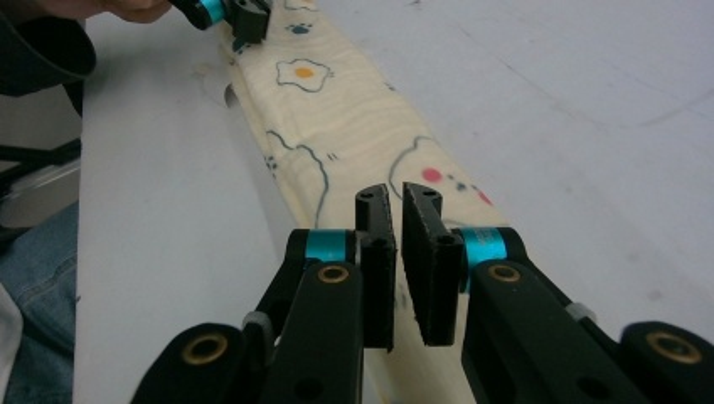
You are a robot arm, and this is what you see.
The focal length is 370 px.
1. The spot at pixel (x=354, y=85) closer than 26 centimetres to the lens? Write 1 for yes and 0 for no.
1
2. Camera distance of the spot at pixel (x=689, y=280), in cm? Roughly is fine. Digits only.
13
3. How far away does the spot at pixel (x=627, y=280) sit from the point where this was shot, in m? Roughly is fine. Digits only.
0.13
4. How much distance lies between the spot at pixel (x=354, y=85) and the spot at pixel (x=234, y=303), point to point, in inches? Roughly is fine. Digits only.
5
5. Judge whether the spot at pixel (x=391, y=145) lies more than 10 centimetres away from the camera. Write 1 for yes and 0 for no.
1
